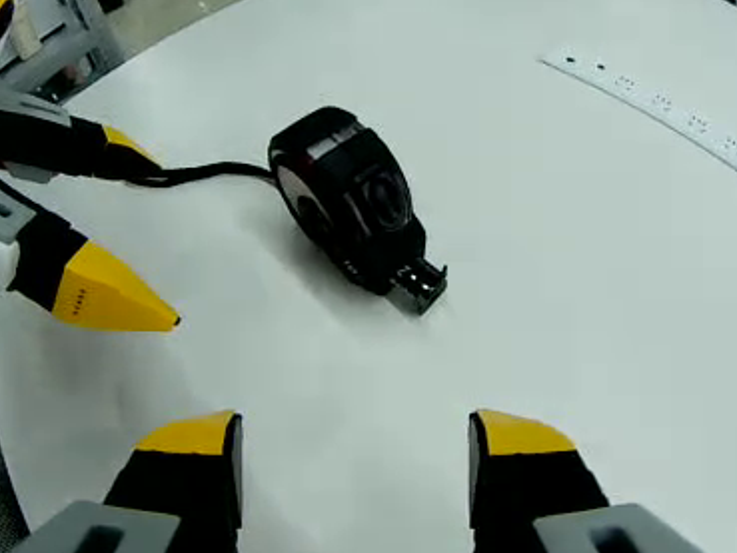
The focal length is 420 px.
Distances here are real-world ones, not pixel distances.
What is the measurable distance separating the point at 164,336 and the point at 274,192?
0.421 feet

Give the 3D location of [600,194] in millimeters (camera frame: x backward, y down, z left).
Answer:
(-264, -53, -165)

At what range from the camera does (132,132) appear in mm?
369

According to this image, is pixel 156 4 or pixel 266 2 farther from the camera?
pixel 156 4

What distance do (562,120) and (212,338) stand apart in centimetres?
31.0

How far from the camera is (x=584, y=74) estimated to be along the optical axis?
13.40 inches

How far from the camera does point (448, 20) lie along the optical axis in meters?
0.418

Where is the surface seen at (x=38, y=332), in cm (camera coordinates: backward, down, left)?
(-25.1, 5.3, 25.0)

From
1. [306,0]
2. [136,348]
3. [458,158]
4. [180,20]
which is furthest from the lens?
[180,20]

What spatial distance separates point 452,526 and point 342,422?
0.077 meters

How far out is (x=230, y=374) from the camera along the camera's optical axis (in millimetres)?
226

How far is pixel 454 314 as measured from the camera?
0.233 meters

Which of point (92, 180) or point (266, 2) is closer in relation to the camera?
point (92, 180)

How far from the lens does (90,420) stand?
214 mm

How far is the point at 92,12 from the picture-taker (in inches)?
26.46

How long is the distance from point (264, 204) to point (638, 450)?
0.284 m

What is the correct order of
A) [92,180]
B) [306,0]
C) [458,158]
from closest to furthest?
[458,158], [92,180], [306,0]

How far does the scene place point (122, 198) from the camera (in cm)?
31.5

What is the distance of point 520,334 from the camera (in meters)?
0.221

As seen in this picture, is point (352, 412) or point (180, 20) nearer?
point (352, 412)

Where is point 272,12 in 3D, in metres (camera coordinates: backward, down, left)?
(-0.482, -0.354, 0.131)

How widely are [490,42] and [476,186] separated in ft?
0.714

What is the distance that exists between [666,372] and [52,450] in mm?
375
